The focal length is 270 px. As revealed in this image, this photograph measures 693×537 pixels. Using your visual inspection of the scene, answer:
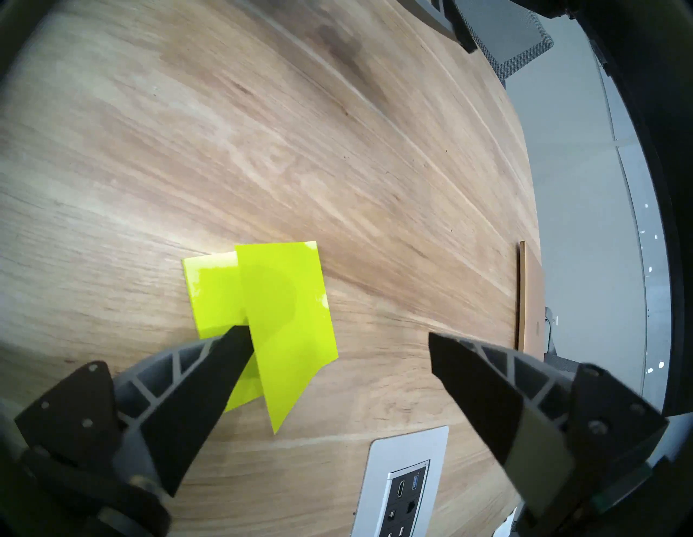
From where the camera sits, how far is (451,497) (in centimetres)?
25.7

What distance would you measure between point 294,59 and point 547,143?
2.877 meters

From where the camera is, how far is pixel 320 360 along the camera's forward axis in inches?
6.11

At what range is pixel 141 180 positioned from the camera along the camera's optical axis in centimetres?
10.9

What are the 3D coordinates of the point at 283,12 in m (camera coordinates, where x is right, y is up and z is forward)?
(-0.046, 0.192, 0.170)

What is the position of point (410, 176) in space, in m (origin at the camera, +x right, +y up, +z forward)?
(0.066, 0.084, 0.251)

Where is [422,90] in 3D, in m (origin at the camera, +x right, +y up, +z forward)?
(0.095, 0.205, 0.292)

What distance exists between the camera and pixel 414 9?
122 mm

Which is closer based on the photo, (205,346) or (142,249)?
(205,346)

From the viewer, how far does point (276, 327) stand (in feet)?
0.371

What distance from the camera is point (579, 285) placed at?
1.814 m

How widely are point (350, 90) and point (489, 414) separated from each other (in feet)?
0.774

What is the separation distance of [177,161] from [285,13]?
0.511 feet

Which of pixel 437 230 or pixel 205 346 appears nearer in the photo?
pixel 205 346

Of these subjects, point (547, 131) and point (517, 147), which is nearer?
point (517, 147)

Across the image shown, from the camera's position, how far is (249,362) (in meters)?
0.133

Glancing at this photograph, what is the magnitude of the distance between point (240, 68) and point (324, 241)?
12.1 centimetres

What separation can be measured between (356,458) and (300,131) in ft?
0.758

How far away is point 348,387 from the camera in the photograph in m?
0.175

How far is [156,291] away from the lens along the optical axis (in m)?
0.111

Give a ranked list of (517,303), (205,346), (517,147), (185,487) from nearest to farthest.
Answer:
(205,346), (185,487), (517,303), (517,147)

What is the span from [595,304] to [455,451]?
231.0cm

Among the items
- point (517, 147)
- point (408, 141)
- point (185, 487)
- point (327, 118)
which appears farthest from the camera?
point (517, 147)
